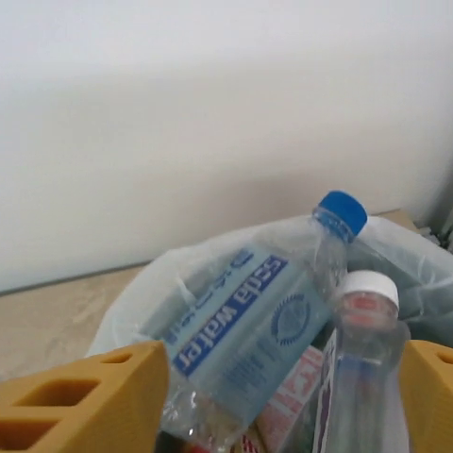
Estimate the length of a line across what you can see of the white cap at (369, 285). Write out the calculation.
Actual size ≈ 3.4 cm
Opposite edges: (344, 279), (397, 292)
Size in the image = √((397 - 344)² + (292 - 279)²) = 55 px
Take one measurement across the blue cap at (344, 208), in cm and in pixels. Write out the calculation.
Actual size ≈ 3.0 cm
Opposite edges: (328, 194), (363, 225)
Size in the image = √((363 - 328)² + (225 - 194)²) = 47 px
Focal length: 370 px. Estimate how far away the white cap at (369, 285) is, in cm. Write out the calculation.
Depth = focal length × actual size / size in the image = 370 × 3.4 / 55 = 22.9 cm
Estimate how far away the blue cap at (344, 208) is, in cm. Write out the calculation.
Depth = focal length × actual size / size in the image = 370 × 3.0 / 47 = 23.6 cm
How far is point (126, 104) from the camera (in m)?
0.39
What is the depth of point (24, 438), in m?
0.06
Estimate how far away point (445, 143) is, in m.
0.56
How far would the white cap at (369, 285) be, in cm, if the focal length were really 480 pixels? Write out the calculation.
Depth = focal length × actual size / size in the image = 480 × 3.4 / 55 = 29.7 cm
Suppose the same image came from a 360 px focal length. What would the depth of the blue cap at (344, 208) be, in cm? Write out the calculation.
Depth = focal length × actual size / size in the image = 360 × 3.0 / 47 = 23.0 cm
